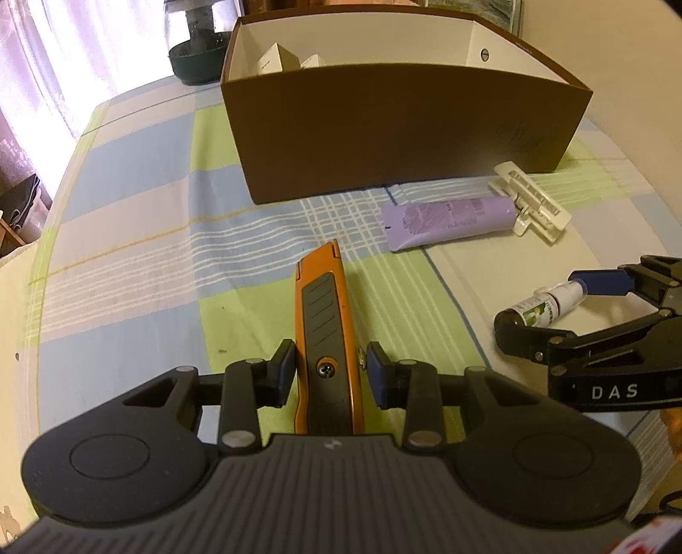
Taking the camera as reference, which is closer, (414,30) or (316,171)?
(316,171)

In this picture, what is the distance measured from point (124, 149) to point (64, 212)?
0.373ft

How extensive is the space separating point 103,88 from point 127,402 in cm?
157.9

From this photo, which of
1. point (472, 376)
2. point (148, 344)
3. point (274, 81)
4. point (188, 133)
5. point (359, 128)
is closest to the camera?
point (472, 376)

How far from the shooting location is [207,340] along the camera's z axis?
202mm

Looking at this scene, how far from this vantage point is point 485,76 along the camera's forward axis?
18.8cm

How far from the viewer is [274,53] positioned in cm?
28.5

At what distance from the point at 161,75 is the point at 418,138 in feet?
4.585

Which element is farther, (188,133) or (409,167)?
(188,133)

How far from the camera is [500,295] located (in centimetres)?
21.8

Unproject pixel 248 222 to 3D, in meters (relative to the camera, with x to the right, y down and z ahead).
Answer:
(-0.070, -0.041, 0.257)

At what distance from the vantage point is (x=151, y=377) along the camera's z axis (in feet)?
0.607

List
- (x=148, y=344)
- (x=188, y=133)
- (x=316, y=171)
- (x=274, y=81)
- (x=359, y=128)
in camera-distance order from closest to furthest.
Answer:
1. (x=274, y=81)
2. (x=148, y=344)
3. (x=359, y=128)
4. (x=316, y=171)
5. (x=188, y=133)

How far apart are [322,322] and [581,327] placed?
0.700ft

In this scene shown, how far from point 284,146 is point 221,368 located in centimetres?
16.3

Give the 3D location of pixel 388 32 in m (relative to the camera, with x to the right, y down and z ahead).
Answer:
(0.077, -0.332, 0.346)

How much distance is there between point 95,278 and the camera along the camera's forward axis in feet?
0.742

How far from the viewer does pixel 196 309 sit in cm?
21.4

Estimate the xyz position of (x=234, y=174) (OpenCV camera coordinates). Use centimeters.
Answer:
(-9.6, -9.4, 29.0)

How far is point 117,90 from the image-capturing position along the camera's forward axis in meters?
1.017

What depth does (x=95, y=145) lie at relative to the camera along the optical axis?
343mm

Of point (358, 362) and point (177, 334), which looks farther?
point (177, 334)

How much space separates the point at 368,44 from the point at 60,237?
459 millimetres
